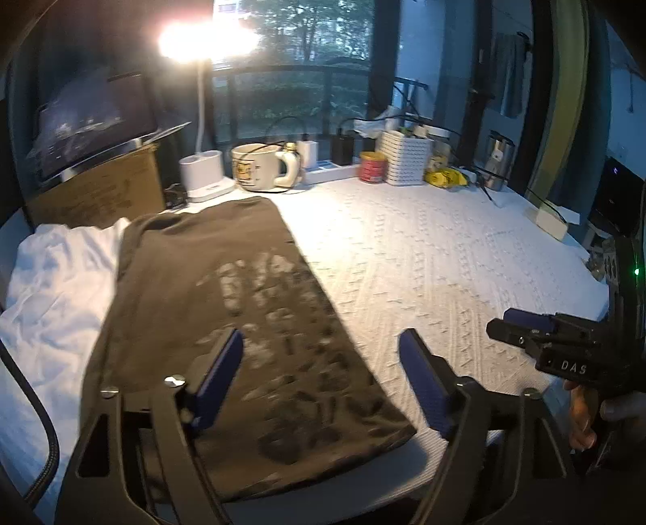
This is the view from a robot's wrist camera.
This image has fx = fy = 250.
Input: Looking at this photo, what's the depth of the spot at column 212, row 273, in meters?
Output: 0.239 m
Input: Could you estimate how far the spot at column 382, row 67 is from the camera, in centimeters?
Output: 47.2 cm
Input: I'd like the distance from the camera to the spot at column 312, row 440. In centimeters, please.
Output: 13.6 cm
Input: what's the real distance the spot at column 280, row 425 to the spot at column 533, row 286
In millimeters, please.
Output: 385 mm
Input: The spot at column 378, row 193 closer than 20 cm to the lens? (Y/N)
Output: N
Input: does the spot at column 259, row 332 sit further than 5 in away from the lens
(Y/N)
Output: Y
